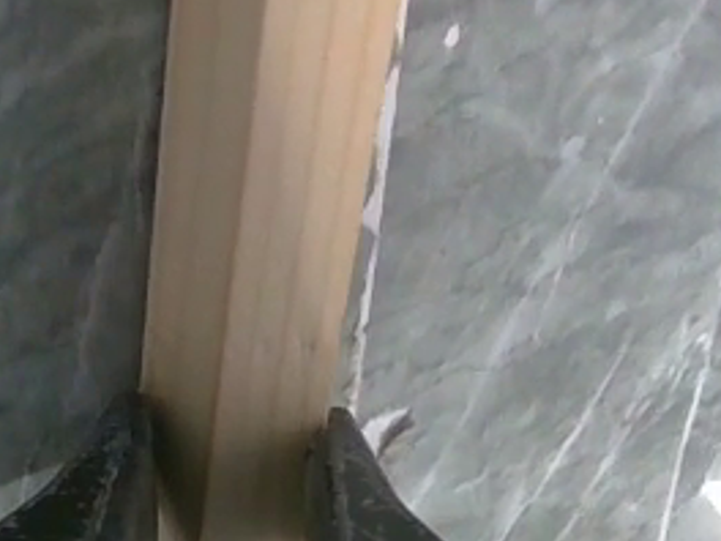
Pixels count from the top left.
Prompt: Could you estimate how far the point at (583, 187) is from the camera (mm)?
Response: about 177mm

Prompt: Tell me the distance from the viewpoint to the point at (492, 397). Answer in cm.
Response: about 19.2cm

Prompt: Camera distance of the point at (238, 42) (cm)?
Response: about 11.9cm

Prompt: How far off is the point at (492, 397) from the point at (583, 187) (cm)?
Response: about 3.8cm

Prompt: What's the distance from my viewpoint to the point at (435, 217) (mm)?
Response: about 163mm

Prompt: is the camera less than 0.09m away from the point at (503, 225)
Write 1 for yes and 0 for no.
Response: 0

